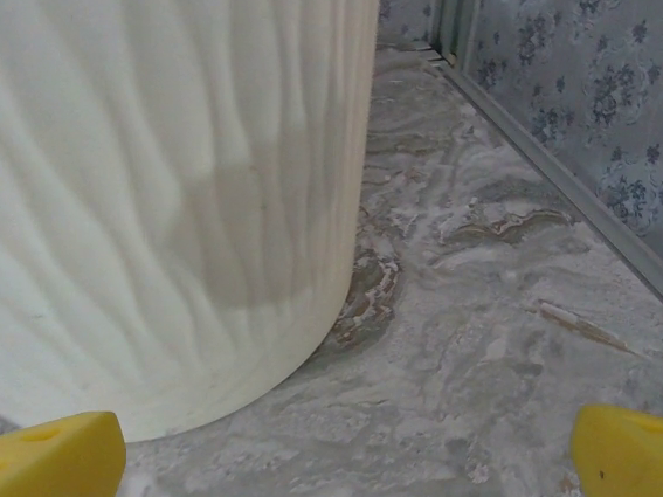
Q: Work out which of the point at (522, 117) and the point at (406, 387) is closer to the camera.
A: the point at (406, 387)
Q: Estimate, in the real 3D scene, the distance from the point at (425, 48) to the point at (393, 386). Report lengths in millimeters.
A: 447 mm
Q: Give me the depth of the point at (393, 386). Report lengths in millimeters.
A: 217 mm
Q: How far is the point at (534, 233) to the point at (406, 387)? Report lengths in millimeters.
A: 142 mm
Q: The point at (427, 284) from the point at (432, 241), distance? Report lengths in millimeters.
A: 36 mm
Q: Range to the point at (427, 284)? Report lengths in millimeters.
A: 262 mm
